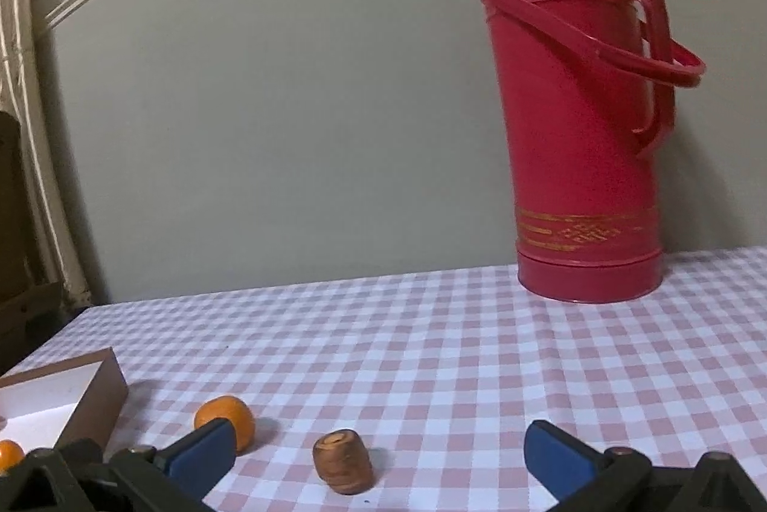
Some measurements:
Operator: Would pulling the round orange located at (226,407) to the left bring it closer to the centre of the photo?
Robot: no
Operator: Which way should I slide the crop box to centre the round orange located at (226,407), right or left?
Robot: left
